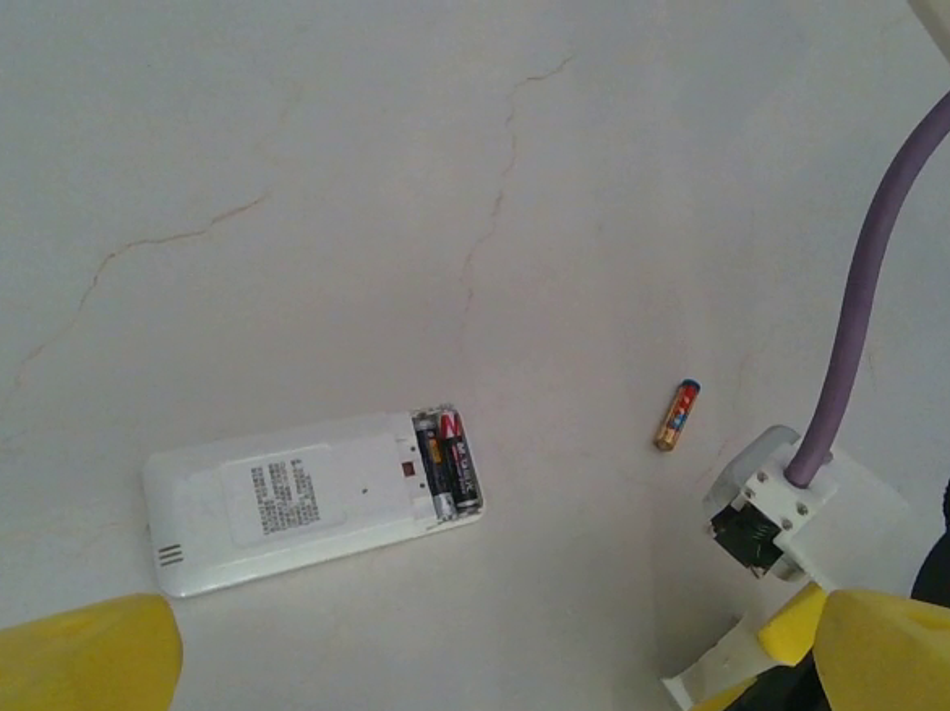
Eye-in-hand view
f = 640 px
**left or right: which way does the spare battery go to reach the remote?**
Left

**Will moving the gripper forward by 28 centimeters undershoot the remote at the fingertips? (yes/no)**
No

